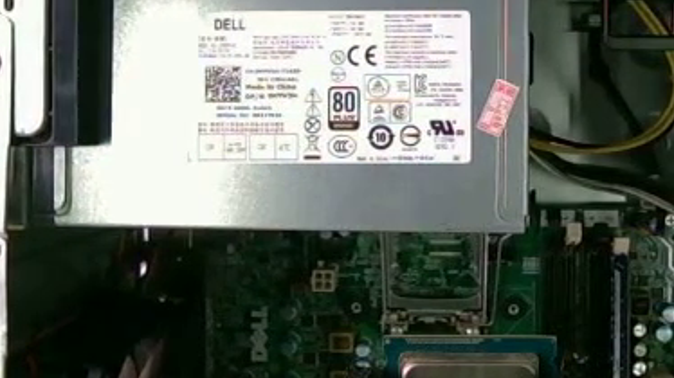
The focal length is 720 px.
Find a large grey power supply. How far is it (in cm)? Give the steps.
Position in the image: (307, 89)
Edge pixels: (112, 89), (525, 89)
Span in pixels = 525 - 112 = 413 px
Real span ≈ 11.6 cm
Depth = focal length * real span / span in pixels = 720 * 11.6 / 413 = 20.2 cm
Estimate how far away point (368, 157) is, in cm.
19.9
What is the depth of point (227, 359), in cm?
34.0
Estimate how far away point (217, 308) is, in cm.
34.1
